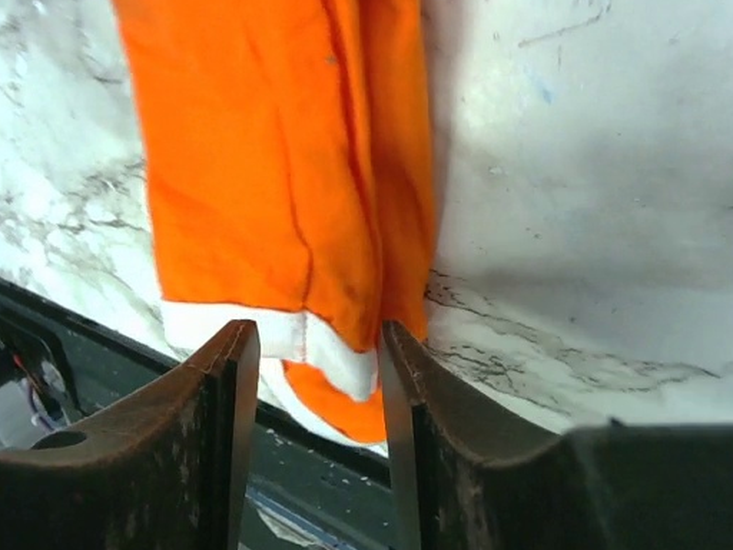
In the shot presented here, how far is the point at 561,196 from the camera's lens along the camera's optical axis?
13.4 cm

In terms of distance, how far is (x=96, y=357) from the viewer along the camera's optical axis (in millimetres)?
374

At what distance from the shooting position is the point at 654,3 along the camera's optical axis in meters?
0.105

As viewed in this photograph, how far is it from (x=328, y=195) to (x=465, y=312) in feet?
0.183

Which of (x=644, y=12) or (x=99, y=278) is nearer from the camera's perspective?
(x=644, y=12)

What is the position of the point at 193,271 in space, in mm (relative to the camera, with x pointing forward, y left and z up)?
(189, 59, 1)

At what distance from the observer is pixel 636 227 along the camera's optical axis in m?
0.127

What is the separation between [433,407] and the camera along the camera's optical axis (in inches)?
3.43

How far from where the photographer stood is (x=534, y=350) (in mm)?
160

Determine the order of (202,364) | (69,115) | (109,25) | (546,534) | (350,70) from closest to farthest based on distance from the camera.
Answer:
(546,534), (202,364), (350,70), (109,25), (69,115)

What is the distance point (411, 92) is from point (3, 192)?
307 mm

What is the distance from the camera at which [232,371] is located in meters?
0.109

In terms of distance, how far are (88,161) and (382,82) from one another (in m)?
0.181

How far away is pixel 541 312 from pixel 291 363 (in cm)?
8.4

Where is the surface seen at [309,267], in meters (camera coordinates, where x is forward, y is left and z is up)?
(0.164, 0.017, 0.002)

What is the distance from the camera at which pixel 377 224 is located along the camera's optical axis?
14.6 centimetres

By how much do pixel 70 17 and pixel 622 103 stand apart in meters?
0.203

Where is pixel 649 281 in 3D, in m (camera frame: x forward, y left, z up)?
(0.132, -0.065, -0.001)

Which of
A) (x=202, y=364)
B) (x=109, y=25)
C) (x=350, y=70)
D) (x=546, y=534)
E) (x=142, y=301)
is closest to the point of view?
(x=546, y=534)

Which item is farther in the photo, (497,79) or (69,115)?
(69,115)

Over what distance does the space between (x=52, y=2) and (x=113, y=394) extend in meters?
0.264

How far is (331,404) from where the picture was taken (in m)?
0.188

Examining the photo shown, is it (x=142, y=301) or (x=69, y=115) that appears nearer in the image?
(x=69, y=115)
